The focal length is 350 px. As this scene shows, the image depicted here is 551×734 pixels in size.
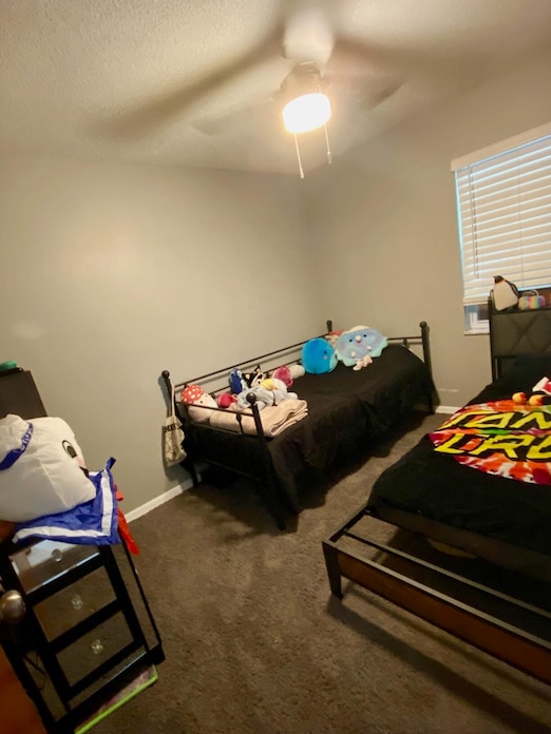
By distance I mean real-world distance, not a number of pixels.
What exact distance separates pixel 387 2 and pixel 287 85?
0.50m

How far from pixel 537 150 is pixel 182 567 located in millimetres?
3500

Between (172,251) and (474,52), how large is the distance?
2.17 metres

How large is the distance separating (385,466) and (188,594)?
5.08 feet

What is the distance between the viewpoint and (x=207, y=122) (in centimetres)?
222

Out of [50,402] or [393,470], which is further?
[50,402]

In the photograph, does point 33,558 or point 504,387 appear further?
point 504,387

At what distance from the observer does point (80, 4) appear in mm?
1274

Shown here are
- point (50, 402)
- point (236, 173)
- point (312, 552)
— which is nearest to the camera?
point (312, 552)

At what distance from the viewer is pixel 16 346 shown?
2.07 m

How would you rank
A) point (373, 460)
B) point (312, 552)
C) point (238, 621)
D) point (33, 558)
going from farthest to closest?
point (373, 460) > point (312, 552) > point (238, 621) > point (33, 558)

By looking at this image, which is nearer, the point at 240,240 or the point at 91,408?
the point at 91,408

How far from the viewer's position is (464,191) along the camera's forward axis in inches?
111

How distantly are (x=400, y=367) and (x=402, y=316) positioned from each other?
2.06 ft

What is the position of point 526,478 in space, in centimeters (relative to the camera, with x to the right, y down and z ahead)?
(100, 45, 138)

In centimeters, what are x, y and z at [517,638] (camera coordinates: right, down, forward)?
(74, 83, 102)

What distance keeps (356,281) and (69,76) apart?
266 cm

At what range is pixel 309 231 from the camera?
12.6ft

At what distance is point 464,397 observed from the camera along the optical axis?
3.10 meters

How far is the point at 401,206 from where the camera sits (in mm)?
3116

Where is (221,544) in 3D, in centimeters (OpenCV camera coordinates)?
(-33, 110, 205)

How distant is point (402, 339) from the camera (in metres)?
3.37

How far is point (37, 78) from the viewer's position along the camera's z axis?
5.11ft
